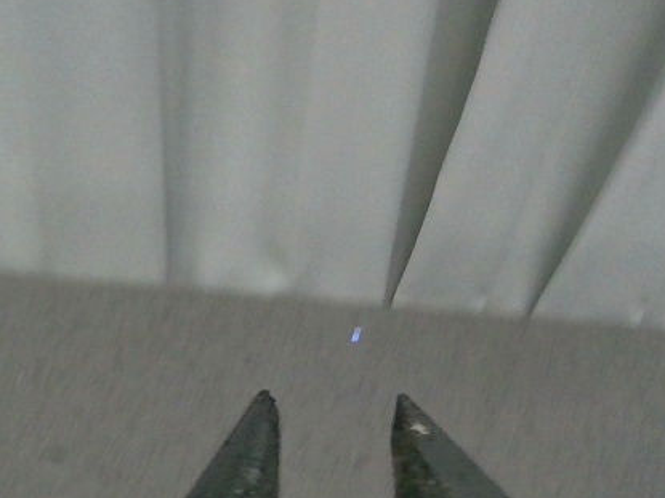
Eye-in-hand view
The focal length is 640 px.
Seen from the camera, the spot at (x=44, y=381) lies at a depth of 433 mm.
Relative to the camera, the spot at (x=196, y=170) sits at a depth of 497 mm.
In this image, the depth of the spot at (x=98, y=44) is roughly 429 mm.
The real-world distance between the spot at (x=228, y=156) and the spot at (x=300, y=148) is approximately 56 mm.
Measured from the camera, the spot at (x=430, y=37) is 454 mm away.
